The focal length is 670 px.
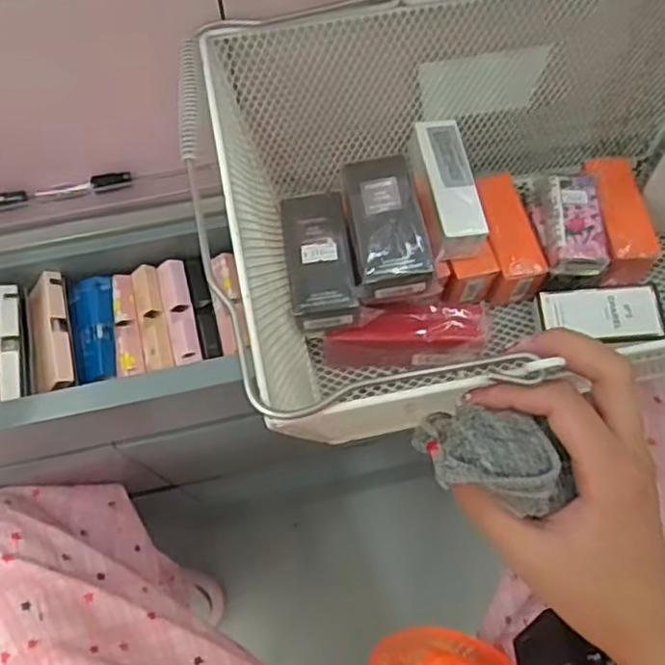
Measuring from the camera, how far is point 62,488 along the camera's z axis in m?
0.646

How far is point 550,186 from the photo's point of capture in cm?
46.2

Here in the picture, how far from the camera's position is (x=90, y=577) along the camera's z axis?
22.31 inches

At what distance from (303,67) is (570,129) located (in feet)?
0.694

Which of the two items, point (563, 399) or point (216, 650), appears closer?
point (563, 399)

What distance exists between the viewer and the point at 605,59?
462 millimetres

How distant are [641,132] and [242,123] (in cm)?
30.8

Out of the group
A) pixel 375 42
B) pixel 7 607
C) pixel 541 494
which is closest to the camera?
pixel 541 494

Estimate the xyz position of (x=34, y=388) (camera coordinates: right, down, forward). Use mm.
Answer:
(-213, 40, 483)

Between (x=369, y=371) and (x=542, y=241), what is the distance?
149 millimetres

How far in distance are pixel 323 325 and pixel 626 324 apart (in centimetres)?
20.1

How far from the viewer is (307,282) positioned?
41.0 centimetres

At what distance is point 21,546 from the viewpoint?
0.547 meters

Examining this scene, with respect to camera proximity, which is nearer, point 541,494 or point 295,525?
point 541,494

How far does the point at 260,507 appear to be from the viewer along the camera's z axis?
112.1cm

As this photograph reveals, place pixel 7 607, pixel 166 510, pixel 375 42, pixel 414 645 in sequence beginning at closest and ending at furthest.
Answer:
1. pixel 375 42
2. pixel 7 607
3. pixel 414 645
4. pixel 166 510

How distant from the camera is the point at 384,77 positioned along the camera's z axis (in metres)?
0.438

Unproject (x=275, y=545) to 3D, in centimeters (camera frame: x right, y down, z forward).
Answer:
(-9.5, 35.5, 112.0)

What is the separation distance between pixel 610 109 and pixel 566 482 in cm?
32.8

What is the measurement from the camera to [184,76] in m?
0.374

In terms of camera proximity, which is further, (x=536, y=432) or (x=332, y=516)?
(x=332, y=516)

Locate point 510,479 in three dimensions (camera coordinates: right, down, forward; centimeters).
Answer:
(7.2, 5.9, 27.2)

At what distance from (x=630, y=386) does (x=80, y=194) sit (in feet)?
1.201
